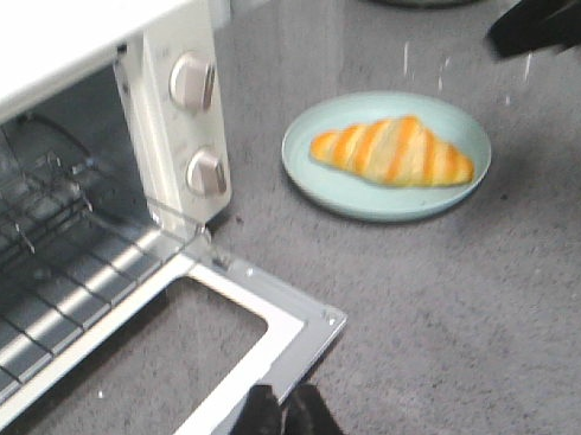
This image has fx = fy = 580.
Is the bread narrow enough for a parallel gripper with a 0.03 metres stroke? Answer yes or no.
no
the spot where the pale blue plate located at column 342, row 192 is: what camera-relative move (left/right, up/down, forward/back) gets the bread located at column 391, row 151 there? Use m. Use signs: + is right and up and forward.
-0.045, -0.037, +0.012
